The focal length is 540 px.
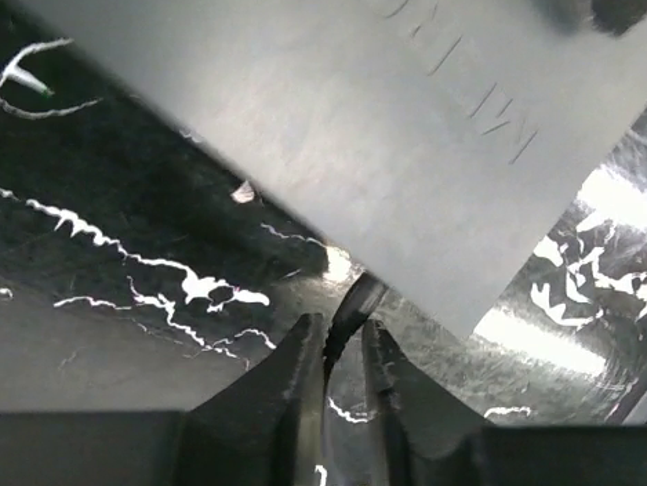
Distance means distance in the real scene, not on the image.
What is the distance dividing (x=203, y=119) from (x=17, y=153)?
53mm

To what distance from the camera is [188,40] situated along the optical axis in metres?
0.109

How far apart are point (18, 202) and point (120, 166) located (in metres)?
0.026

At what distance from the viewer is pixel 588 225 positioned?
0.190 m

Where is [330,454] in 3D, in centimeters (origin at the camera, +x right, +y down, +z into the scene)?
(0.3, 7.9, 19.8)

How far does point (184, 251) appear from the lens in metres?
0.154

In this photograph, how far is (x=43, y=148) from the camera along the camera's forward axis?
13.5 centimetres

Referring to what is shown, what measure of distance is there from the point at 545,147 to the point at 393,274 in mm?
49

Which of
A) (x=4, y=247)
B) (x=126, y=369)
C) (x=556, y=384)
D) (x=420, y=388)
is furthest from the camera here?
(x=556, y=384)

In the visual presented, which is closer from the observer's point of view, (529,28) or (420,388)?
(420,388)

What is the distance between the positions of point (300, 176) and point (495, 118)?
0.160 feet

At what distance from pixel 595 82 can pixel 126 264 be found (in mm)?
131

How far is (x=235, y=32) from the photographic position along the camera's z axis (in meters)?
0.110

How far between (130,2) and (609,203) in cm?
16.6

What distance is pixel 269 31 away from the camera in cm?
11.1

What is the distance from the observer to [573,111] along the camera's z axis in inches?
5.12

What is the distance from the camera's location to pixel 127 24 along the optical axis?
10.6 centimetres

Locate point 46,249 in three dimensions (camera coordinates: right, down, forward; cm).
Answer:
(-7.2, 0.2, 14.4)

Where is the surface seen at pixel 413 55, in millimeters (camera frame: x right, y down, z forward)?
(20, -41, 118)

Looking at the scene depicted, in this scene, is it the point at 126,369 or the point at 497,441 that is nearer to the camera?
the point at 497,441

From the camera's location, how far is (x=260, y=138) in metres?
0.118

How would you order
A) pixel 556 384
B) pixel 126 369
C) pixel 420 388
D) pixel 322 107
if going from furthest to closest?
pixel 556 384
pixel 126 369
pixel 322 107
pixel 420 388

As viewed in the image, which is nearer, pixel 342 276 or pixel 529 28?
pixel 529 28
